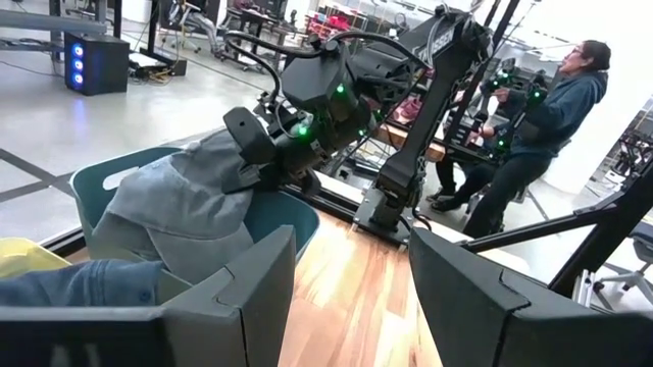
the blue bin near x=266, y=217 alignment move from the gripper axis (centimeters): 10.0 left, 14.8 down
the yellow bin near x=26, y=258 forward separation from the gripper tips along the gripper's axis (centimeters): 20.1
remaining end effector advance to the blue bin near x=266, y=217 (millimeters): 333
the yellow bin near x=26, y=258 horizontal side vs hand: left
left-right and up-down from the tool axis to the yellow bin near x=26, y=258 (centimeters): 33.0 left, 13.4 down
